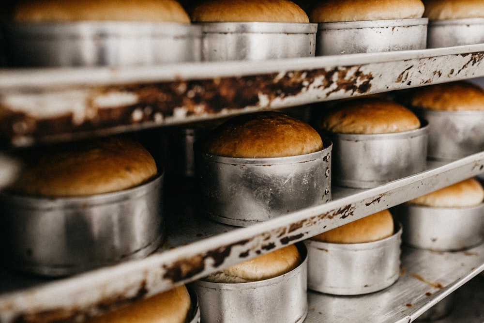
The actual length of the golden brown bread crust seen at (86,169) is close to 151 mm.
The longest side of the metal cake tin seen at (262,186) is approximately 160 mm.
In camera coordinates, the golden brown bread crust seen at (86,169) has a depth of 670 mm.
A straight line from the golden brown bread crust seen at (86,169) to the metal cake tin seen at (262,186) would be 211 mm long.
